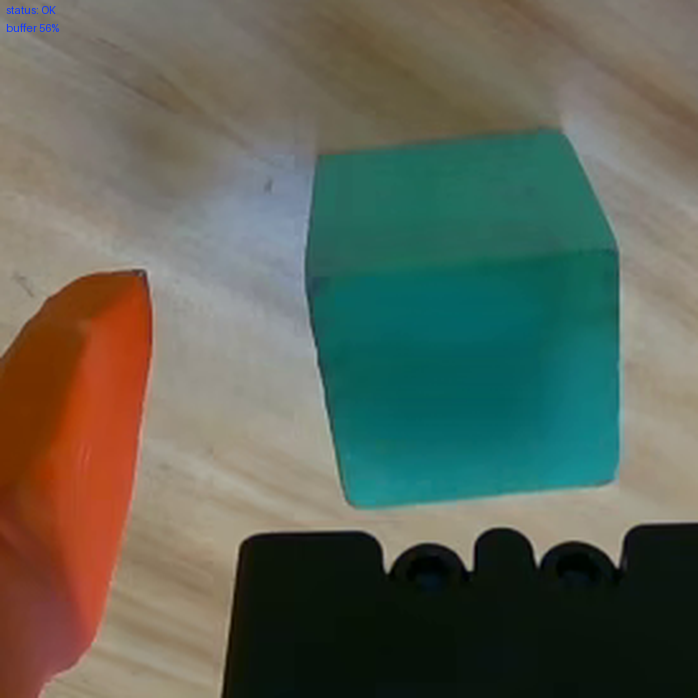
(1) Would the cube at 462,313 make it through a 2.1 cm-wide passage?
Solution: no
